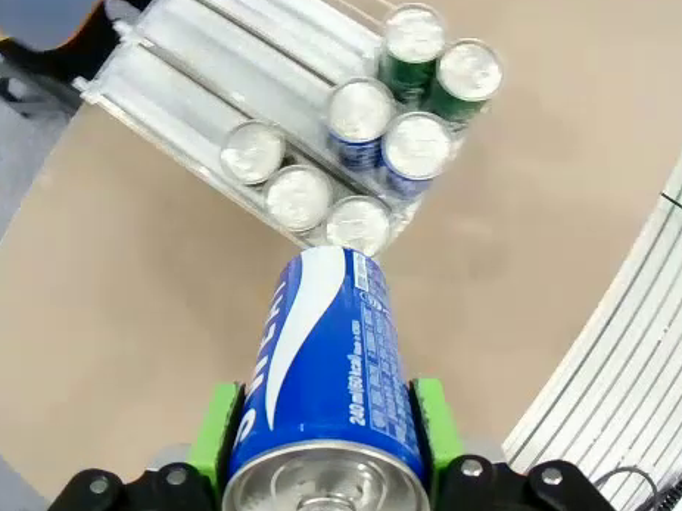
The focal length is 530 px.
What's the camera depth reading for the surface at (450, 355)? Answer: 20.6 in
Now find how far the surface at (12, 105) is from the surface at (354, 159). Answer: 57.0 in
Which is closer to where the photo was taken from, the surface at (451, 255) or the surface at (12, 105)? Answer: The surface at (451, 255)
Where along the depth axis is the surface at (617, 358), counting from the camera? Answer: 25.4 in
Estimate how far from the lens the surface at (308, 336) is. Answer: 5.9 in
The surface at (150, 158) is it farther from camera than the surface at (354, 159)? Answer: Yes
Give an estimate of the distance between the surface at (308, 336) and the surface at (617, 358). Answer: 25.1 in
